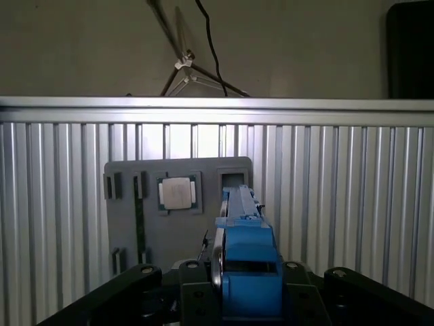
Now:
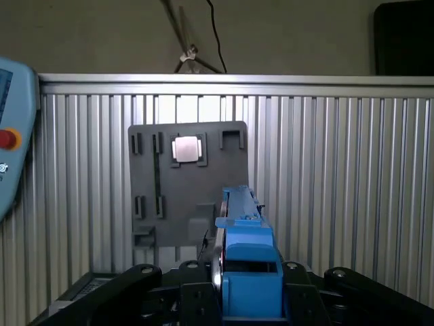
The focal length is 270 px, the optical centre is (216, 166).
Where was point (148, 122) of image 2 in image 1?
[129, 157]
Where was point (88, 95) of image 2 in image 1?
[55, 123]
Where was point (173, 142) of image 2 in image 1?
[160, 185]
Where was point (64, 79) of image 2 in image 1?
[24, 103]
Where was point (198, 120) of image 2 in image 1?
[192, 154]
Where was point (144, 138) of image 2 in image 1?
[124, 179]
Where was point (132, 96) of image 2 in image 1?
[109, 124]
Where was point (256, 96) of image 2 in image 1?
[264, 124]
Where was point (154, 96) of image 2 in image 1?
[136, 124]
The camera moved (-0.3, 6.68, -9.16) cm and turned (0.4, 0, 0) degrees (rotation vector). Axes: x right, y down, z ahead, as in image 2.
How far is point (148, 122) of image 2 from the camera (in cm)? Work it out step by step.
Match in image 1: (129, 157)
Lens distortion: small
With the camera's turn undone = (129, 157) rotated by (-0.4, 0, 0) degrees = (129, 159)
Disparity in y = 159 - 122 = 37 px
Pixels from centre = 159 - 166 = -7 px
Depth = (focal length · move down - pixels from centre · move ahead) / disparity = (270 · 6.68 - (-7) · (-9.16)) / 37 = (1803.6 - 64.12) / 37 = 1739.48 / 37 = 47.0 cm
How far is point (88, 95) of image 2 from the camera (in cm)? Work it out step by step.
Match in image 1: (55, 123)
Lens distortion: small
With the camera's turn undone = (55, 123) rotated by (-0.4, 0, 0) degrees = (55, 125)
Disparity in x = 55 - 88 = -33 px
Pixels from centre = 55 - 216 = -161 px
Depth = (focal length · move right - pixels from centre · move ahead) / disparity = (270 · (-0.3) - (-161) · (-9.16)) / (-33) = (-81 - 1474.76) / (-33) = -1555.76 / (-33) = 47.1 cm
